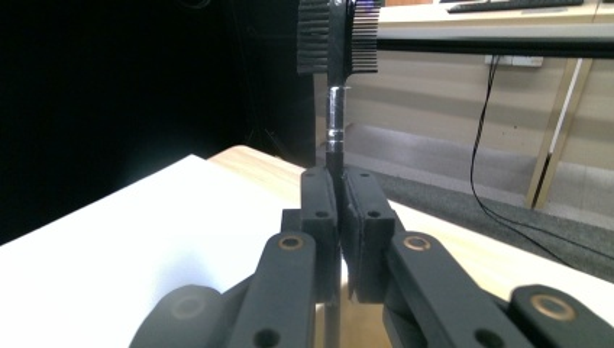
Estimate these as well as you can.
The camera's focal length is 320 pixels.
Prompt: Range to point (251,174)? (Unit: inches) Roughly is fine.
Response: Roughly 21 inches from the viewpoint.

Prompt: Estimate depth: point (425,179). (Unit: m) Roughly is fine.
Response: 1.58 meters, roughly.

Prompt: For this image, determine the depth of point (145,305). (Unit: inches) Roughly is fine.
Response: The depth is 12 inches.

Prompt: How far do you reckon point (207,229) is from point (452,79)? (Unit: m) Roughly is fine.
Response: It comes to 1.16 meters.

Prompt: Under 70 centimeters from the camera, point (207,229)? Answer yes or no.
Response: yes

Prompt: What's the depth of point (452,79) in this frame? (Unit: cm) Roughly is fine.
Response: The camera is 122 centimeters from point (452,79).

